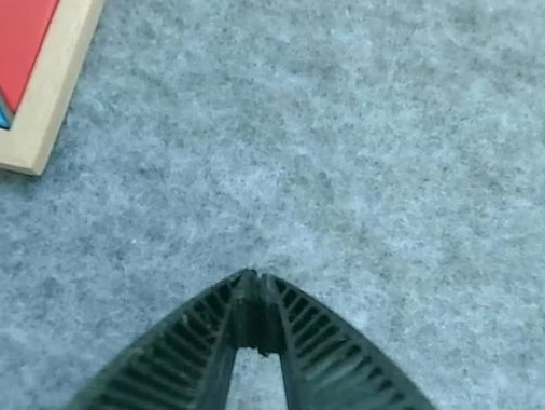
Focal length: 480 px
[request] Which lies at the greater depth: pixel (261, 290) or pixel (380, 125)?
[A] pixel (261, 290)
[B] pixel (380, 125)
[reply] [B] pixel (380, 125)
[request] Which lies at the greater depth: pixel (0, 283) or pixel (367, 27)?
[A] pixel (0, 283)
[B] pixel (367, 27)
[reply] [B] pixel (367, 27)
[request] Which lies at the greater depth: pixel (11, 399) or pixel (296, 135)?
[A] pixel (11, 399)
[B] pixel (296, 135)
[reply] [B] pixel (296, 135)
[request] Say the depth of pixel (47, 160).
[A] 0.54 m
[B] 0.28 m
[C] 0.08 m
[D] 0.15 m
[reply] [D] 0.15 m
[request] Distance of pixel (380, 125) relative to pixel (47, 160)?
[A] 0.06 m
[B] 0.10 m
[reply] [B] 0.10 m
